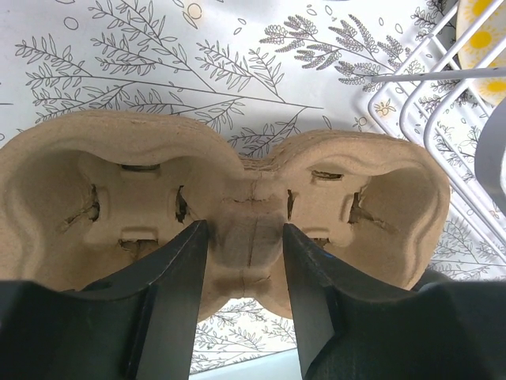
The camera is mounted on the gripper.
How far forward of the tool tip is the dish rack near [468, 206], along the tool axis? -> 0.074 meters
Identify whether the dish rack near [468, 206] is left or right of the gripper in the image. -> Right
